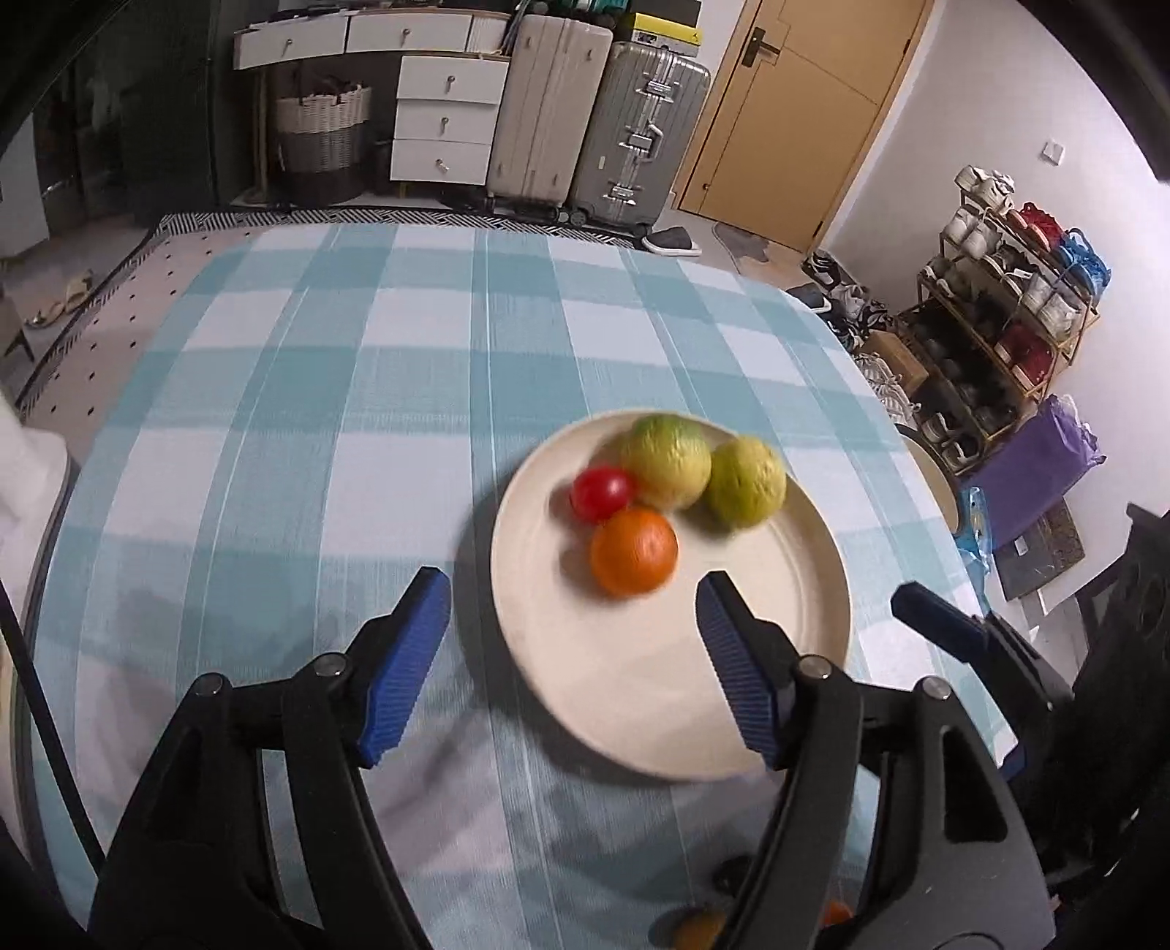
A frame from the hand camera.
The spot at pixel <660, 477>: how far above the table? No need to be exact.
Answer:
37 mm
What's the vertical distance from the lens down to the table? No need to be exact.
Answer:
198 mm
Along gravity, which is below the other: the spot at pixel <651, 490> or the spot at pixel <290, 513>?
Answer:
The spot at pixel <290, 513>
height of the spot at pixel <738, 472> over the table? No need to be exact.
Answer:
44 mm
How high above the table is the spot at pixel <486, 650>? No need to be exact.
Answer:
0 mm
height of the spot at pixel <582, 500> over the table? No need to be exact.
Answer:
25 mm
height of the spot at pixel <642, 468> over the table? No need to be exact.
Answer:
35 mm
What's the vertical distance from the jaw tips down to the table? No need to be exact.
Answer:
77 mm
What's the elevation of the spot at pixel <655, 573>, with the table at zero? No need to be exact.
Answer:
30 mm
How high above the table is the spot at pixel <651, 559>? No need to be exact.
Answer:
34 mm
